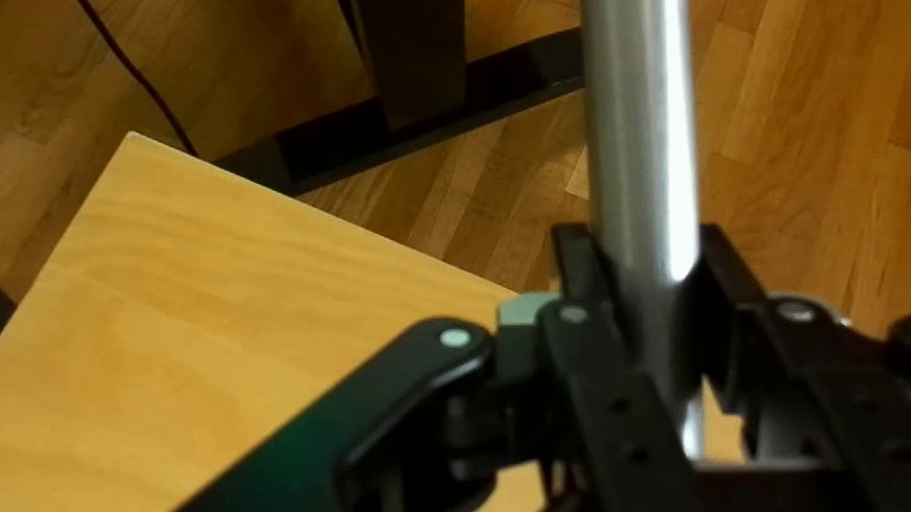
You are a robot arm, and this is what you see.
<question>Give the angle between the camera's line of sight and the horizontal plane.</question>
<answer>73°</answer>
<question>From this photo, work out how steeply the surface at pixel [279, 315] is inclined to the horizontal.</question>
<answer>0°</answer>
